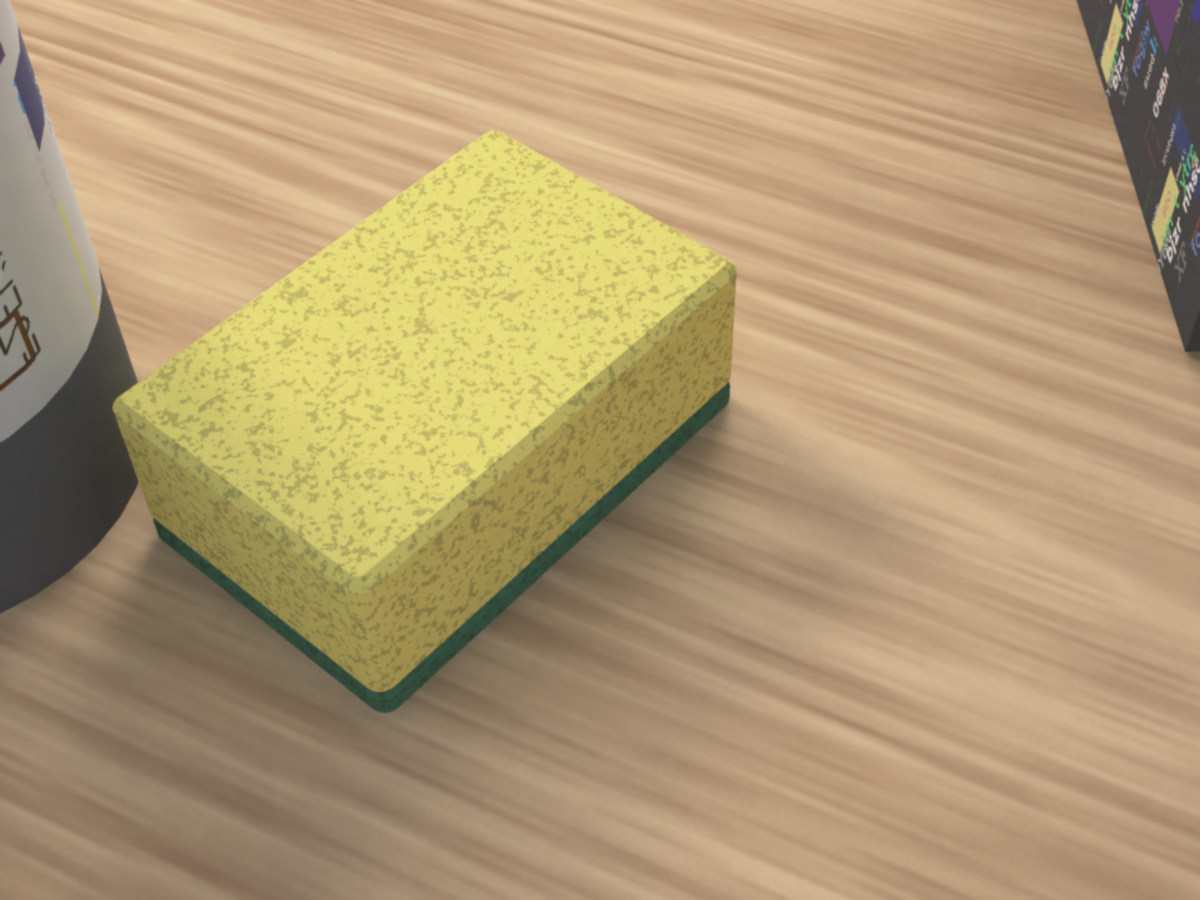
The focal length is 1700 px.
> Looking at this photo, what's the depth of the sponge at pixel [433, 411]? A rough figure will do.
From where the picture was taken, the sponge at pixel [433, 411] is about 0.30 m away.
> 0.2 m wide hole, the sponge at pixel [433, 411] pass or not
Write 1 for yes and 0 for no.
1
> What's the overall length of the sponge at pixel [433, 411]? A rough figure will do.
The object referred to as the sponge at pixel [433, 411] is roughly 0.11 m long.
